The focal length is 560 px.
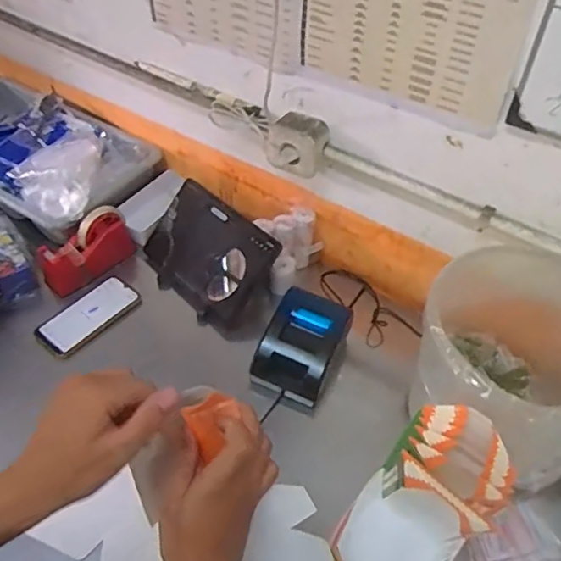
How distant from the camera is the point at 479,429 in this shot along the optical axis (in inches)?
23.32

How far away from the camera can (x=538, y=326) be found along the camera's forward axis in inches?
32.22

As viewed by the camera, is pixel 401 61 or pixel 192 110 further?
pixel 192 110

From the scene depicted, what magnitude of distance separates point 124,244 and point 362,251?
0.44 metres

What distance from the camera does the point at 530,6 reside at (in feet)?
1.99

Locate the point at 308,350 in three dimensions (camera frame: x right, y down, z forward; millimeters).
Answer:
(42, 107, 865)

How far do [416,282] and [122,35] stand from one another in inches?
27.05

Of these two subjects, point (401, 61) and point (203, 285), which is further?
point (203, 285)

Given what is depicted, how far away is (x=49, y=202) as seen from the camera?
103.1cm

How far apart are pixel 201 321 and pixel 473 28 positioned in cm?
62.1

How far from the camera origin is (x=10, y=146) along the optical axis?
1.11 m

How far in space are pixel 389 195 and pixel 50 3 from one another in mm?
764

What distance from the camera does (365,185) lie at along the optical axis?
89.3cm

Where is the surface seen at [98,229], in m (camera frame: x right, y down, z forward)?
(-0.325, -0.092, 1.007)

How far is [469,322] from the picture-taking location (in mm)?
869

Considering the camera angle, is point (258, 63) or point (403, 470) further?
point (258, 63)

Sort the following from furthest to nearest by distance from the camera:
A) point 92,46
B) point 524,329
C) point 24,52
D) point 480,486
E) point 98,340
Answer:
1. point 24,52
2. point 92,46
3. point 98,340
4. point 524,329
5. point 480,486

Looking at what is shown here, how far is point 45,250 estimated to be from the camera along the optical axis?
0.98m

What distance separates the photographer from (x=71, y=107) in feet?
4.00

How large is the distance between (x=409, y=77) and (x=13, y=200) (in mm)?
747

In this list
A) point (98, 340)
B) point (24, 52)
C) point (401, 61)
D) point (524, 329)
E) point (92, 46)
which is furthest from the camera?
point (24, 52)

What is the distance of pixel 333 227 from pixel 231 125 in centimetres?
25.0

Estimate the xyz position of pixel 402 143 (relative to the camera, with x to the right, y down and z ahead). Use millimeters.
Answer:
(175, -197, 811)
